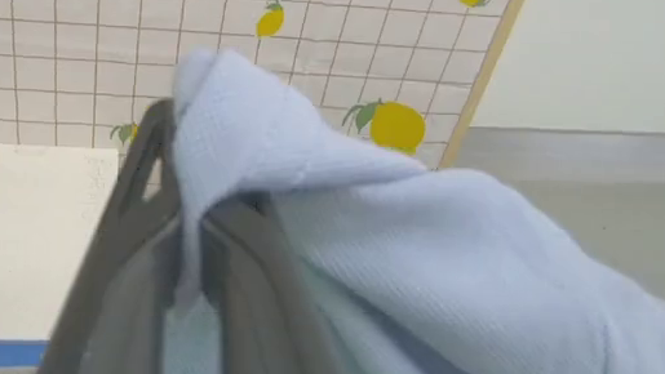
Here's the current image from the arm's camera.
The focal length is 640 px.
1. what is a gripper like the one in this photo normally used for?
grasping and holding things
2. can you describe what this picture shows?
a dark gripper is holding a piece of pale blue fabric, with a grid-patterned surface decorated with yellow lemons behind it.
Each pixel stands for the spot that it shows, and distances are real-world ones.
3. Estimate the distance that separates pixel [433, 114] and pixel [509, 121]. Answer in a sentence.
The real-world distance between pixel [433, 114] and pixel [509, 121] is approximately 35.4 centimeters.
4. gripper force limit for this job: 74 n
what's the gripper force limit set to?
74 n
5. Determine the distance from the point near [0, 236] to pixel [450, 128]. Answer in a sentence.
The distance of the point near [0, 236] from pixel [450, 128] is about 61.2 centimeters.
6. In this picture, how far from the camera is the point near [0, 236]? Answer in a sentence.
The z-distance from the camera to the point near [0, 236] is 67.7 centimeters.
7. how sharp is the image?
it's somewhat soft and blurry, especially around the gripper up close.
